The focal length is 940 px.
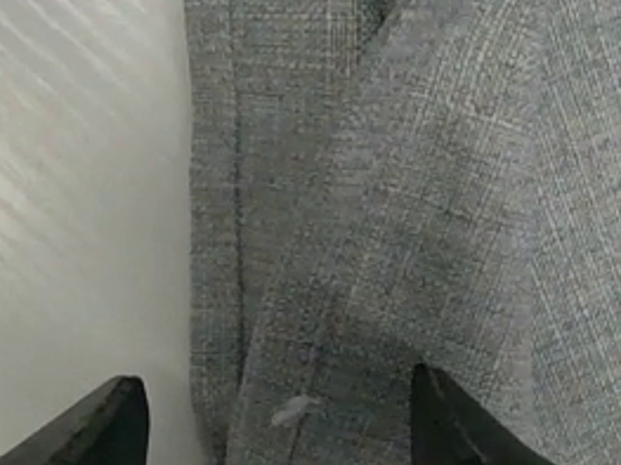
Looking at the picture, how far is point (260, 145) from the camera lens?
16.3 centimetres

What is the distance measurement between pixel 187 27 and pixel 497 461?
93 mm

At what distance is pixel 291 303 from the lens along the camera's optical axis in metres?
0.16

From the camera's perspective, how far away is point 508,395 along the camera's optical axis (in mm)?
163

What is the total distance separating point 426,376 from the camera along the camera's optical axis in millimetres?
140

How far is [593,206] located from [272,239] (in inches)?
2.35

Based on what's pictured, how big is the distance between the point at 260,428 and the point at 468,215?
0.168 ft

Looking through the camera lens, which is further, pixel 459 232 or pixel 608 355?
pixel 608 355

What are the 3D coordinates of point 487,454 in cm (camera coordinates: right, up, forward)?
(2.0, -2.5, 10.5)

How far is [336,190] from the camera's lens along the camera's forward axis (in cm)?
15.2

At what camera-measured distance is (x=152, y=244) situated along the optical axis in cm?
16.6

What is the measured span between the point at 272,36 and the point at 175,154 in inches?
1.04

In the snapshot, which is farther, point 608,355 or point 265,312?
point 608,355

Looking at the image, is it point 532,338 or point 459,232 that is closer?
point 459,232

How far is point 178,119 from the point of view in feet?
0.53

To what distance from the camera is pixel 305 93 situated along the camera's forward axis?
6.39 inches

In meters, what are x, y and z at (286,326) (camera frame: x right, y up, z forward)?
(-0.004, -0.016, 0.157)

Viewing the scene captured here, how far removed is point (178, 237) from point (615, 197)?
80mm

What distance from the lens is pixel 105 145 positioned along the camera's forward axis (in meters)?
0.16

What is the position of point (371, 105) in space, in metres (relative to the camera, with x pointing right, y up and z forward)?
(0.010, 0.020, 0.149)
